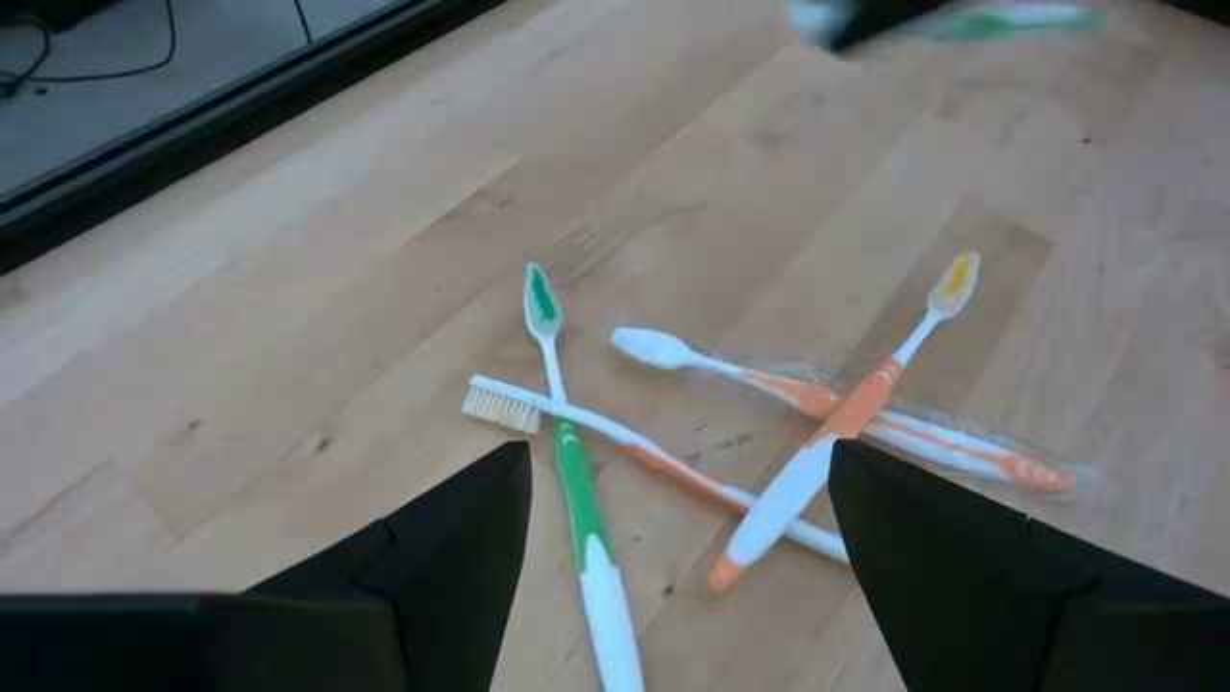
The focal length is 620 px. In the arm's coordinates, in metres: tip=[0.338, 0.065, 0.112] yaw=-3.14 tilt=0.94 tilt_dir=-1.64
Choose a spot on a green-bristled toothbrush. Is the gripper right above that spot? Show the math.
Green-bristled toothbrush: at (612, 633)
Spot straight below the gripper: (618, 603)
Gap right in the picture ≈ -0.002 m
Gap up in the picture ≈ -0.009 m
Picture right, in the arm's axes = (cos(yaw), sin(yaw)) = (cos(-3.14), sin(-3.14)) = (-1.000, -0.002)
Picture up, in the arm's axes = (-sin(yaw), cos(yaw)) = (0.002, -1.000)
Move = gap right × picture right + gap up × picture up = -0.002 × (-1.000, -0.002) + (-0.009) × (0.002, -1.000) = (0.002, 0.009) m
Target = tip + move = (0.338, 0.065) + (0.002, 0.009) = (0.340, 0.074) m
Length of the move = √(0.002² + 0.009²) = 0.009 m
Lined up (within 0.02 m)? 0.009 < 0.02, so yes
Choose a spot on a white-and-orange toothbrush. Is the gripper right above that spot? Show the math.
White-and-orange toothbrush: at (796, 487)
Spot straight below the gripper: (618, 603)
Gap right in the picture ≈ 0.062 m
Gap up in the picture ≈ 0.039 m
Picture right, in the arm's axes = (cos(yaw), sin(yaw)) = (cos(-3.14), sin(-3.14)) = (-1.000, -0.002)
Picture up, in the arm's axes = (-sin(yaw), cos(yaw)) = (0.002, -1.000)
Move = gap right × picture right + gap up × picture up = 0.062 × (-1.000, -0.002) + 0.039 × (0.002, -1.000) = (-0.062, -0.039) m
Target = tip + move = (0.338, 0.065) + (-0.062, -0.039) = (0.276, 0.026) m
Length of the move = √((-0.062)² + (-0.039)²) = 0.073 m
Lined up (within 0.02 m)? 0.073 ≥ 0.02, so no
